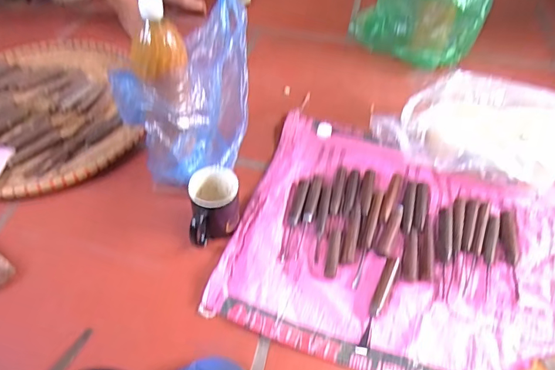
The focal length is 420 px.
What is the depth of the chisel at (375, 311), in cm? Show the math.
Endpoints: (396, 256), (359, 354)
Physical size ≈ 15.9 cm
Apparent size = sqrt((396 - 359)^2 + (354 - 256)^2) = 105 px
Distance = focal length * physical size / apparent size = 420 * 15.9 / 105 = 63.6 cm
